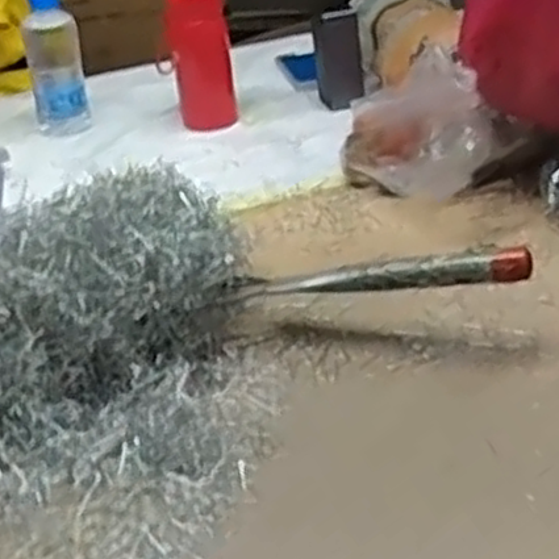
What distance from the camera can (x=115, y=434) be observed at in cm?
66.1

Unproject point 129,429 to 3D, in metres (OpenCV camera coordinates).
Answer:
(-0.101, 0.100, 0.664)

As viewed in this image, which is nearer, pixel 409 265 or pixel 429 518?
pixel 429 518

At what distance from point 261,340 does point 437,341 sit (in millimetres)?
142

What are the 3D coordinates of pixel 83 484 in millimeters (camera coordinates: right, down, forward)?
(-126, 131, 640)

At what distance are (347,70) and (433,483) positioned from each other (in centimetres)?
63.4

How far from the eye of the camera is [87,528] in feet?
2.020

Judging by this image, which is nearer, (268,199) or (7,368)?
(7,368)

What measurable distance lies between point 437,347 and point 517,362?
6.3 cm

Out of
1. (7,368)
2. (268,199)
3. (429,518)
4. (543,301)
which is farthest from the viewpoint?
(268,199)

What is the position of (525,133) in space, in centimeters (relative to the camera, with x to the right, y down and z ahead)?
(25.0, -14.8, 91.0)

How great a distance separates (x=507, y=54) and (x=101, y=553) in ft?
1.783

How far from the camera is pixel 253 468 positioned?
644 mm

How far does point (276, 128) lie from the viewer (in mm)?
1104

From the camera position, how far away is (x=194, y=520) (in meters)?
0.612

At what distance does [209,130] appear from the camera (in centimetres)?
114.0

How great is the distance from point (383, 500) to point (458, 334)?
0.604ft

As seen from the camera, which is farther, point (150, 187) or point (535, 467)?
point (150, 187)

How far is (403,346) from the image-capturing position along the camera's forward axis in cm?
74.0

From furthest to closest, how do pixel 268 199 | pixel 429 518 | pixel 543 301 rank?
pixel 268 199 > pixel 543 301 > pixel 429 518

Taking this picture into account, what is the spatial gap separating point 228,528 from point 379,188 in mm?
430

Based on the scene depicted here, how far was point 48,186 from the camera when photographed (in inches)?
41.40

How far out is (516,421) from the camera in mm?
655
